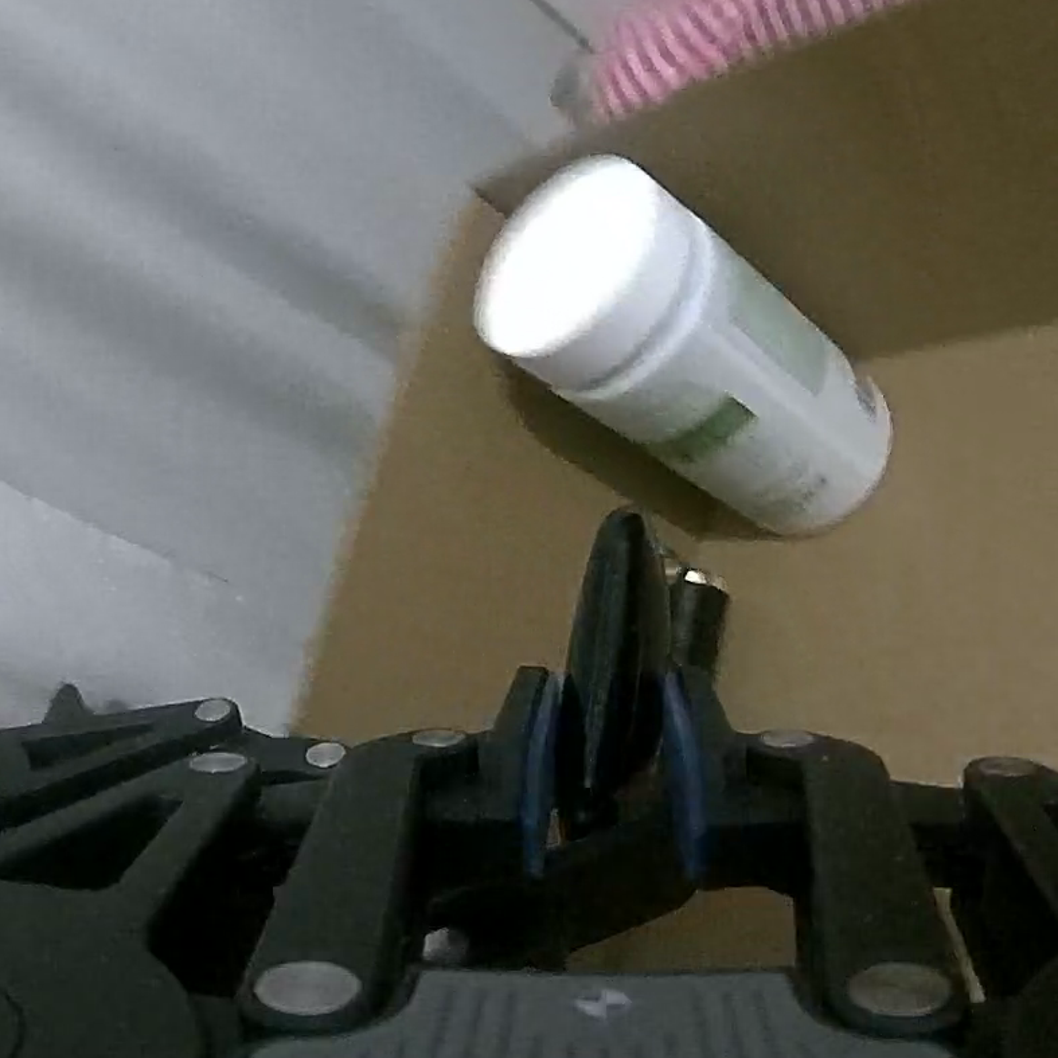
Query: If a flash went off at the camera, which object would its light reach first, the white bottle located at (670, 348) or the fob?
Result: the fob
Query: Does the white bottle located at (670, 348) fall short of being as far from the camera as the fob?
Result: no
